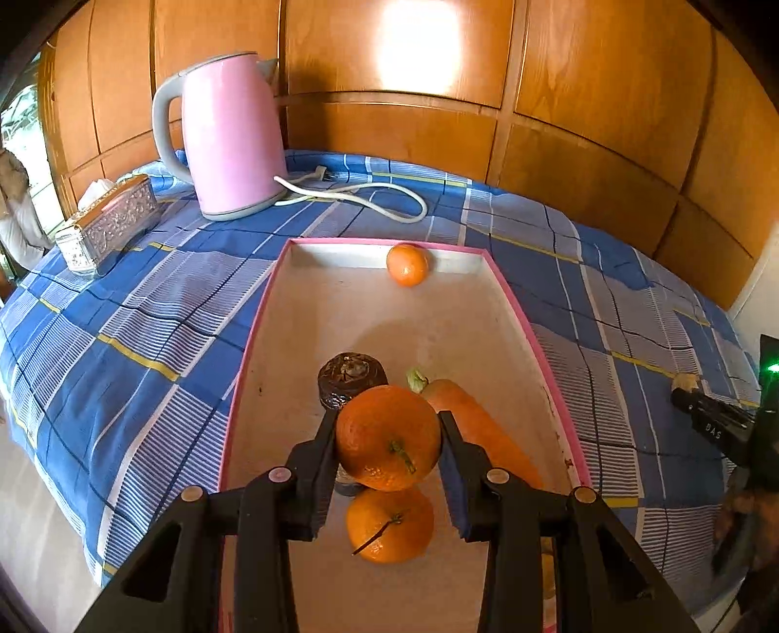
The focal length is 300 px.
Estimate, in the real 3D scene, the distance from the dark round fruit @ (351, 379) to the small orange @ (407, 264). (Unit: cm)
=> I'd say 12.3 cm.
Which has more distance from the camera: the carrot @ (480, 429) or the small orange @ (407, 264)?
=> The small orange lies farther out.
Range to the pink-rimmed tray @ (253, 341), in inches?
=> Looks like 7.0 in.
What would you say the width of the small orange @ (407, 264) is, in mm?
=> Around 39 mm, I'd say.
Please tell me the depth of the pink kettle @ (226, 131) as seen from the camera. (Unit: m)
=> The pink kettle @ (226, 131) sits about 0.272 m away.
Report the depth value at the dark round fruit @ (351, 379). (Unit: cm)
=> The dark round fruit @ (351, 379) sits about 16.8 cm away.
